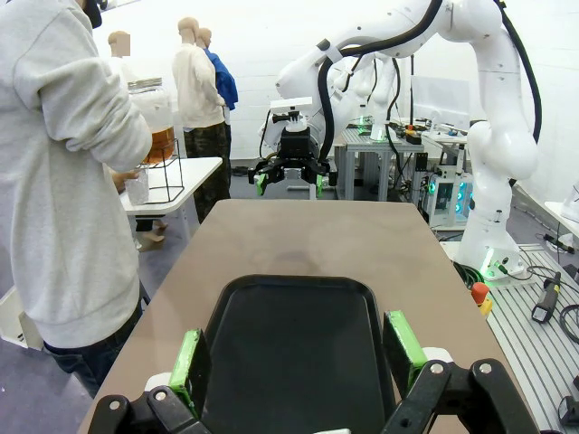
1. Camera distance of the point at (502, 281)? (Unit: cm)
76.7 cm.
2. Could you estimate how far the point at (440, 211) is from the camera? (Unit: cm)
263.0 cm.
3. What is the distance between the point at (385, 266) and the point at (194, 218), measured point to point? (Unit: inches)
85.6 in.
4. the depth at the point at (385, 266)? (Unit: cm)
65.6 cm.
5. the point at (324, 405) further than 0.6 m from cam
No.
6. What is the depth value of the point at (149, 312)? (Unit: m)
0.518 m.
